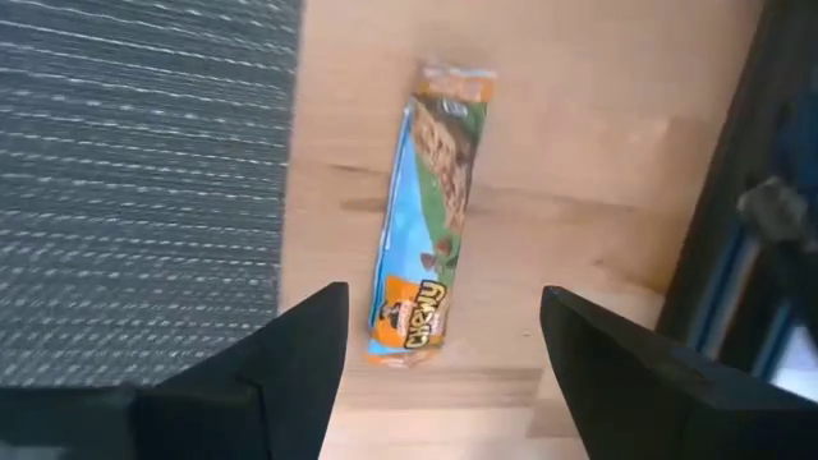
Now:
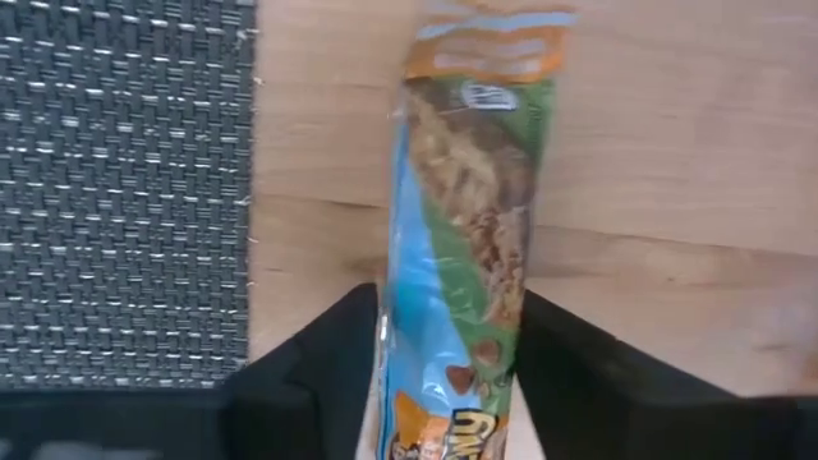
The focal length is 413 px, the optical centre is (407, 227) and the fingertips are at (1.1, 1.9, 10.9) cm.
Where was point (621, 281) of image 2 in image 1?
[509, 217]
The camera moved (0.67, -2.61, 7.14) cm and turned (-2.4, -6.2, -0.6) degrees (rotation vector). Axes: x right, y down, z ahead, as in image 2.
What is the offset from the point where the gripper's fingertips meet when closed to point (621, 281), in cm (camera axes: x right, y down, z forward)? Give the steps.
In image 1: (509, 217)
Lens distortion: small
With the camera's turn undone = (509, 217) rotated by (2.4, 6.2, 0.6) degrees = (558, 200)
Parallax in y = 200 - 281 = -81 px
Pixels from centre = 200 - 227 = -27 px
Depth = (focal length * move down - pixels from centre * move ahead) / parallax = (413 * (-2.61) - (-27) * 7.14) / (-81) = (-1077.93 - (-192.78)) / (-81) = -885.15 / (-81) = 10.9 cm
Right of the camera = (x - centre x) * depth / focal length = (621 - 407) * 10.9 / 413 = 5.6 cm
Down from the camera = (y - centre y) * depth / focal length = (281 - 227) * 10.9 / 413 = 1.4 cm
Offset = (right, down, depth) - fingertips = (5.6, 1.4, 10.9) - (1.1, 1.9, 10.9) = (4.5, -0.5, 0.0) cm
Between the fingers? maybe
